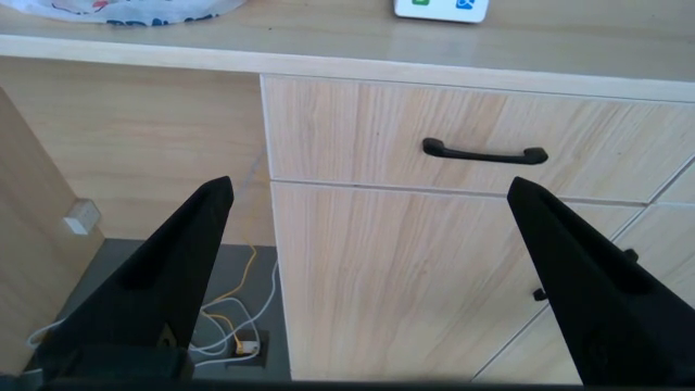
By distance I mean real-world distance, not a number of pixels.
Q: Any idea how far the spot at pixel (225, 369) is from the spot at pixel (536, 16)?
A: 111.4 centimeters
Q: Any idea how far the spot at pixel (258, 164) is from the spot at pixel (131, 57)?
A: 75.3 centimeters
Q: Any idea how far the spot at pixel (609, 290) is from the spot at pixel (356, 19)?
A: 35.0 centimeters
